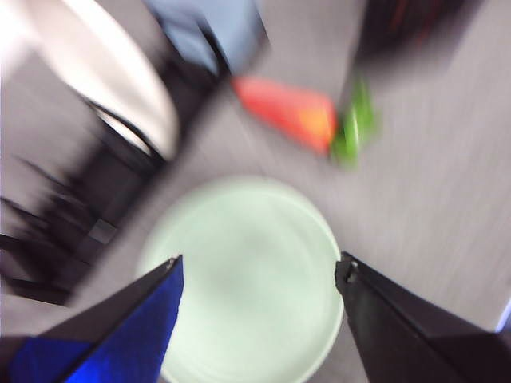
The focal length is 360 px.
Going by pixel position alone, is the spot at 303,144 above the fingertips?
yes
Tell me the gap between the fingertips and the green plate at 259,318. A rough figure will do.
229 millimetres
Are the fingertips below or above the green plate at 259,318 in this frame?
above
